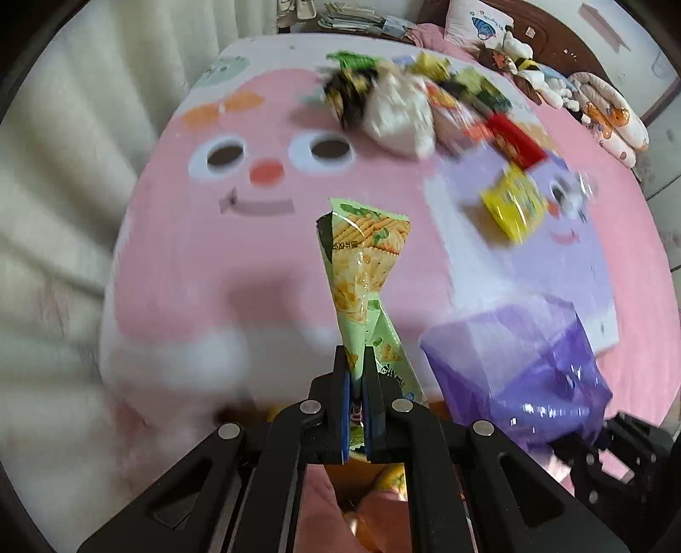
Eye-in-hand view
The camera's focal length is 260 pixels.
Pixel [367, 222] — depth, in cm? approx. 9.0 cm
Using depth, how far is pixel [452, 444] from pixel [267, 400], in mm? approx. 115 mm
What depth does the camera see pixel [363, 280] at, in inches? approx. 3.7 in
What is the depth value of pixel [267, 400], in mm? approx. 141 mm
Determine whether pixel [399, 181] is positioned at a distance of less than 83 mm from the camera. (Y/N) N
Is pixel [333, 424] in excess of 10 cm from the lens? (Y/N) N
